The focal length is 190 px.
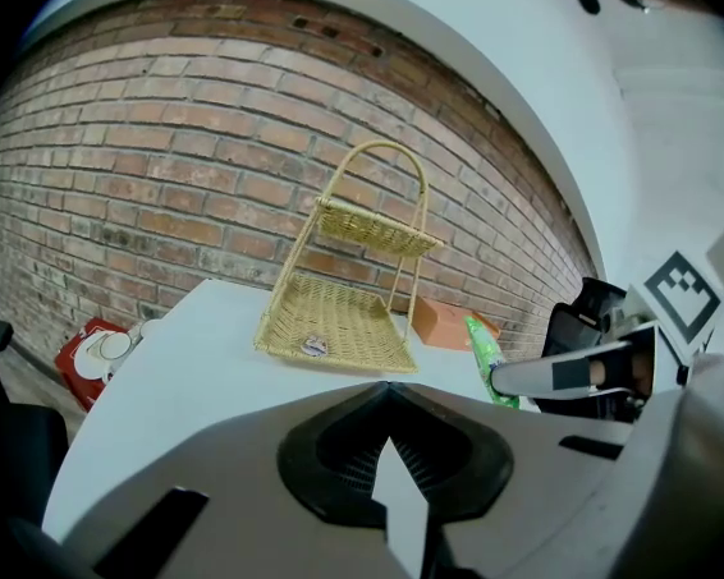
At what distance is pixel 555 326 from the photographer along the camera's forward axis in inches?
26.66

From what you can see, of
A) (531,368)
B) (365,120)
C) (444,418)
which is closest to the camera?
(444,418)

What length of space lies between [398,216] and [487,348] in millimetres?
382

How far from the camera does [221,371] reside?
20.6cm

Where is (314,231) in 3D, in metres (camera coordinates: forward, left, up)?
(0.417, 0.107, 0.127)

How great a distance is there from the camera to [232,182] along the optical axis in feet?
1.095

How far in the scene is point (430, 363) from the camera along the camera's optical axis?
1.210 feet

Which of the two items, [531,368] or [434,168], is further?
[434,168]

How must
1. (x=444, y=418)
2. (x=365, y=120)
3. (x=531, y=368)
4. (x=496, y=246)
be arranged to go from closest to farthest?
1. (x=444, y=418)
2. (x=531, y=368)
3. (x=365, y=120)
4. (x=496, y=246)

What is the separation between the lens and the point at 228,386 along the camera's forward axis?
0.627 feet

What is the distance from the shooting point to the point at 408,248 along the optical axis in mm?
234

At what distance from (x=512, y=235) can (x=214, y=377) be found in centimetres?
87.1

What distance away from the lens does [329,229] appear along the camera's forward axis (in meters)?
0.217

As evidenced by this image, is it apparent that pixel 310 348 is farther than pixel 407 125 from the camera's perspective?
No

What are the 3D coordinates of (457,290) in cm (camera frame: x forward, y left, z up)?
(59.1, -31.5, -0.4)

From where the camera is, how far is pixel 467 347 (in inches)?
17.90

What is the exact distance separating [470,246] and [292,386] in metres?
0.587

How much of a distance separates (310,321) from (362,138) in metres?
0.398

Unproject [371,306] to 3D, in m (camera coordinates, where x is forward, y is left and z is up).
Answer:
(0.459, -0.023, -0.040)

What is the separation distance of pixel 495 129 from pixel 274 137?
0.610 metres

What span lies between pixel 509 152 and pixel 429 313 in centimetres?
59.5

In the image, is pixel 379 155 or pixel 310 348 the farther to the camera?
pixel 379 155

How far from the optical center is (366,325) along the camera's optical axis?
396 mm
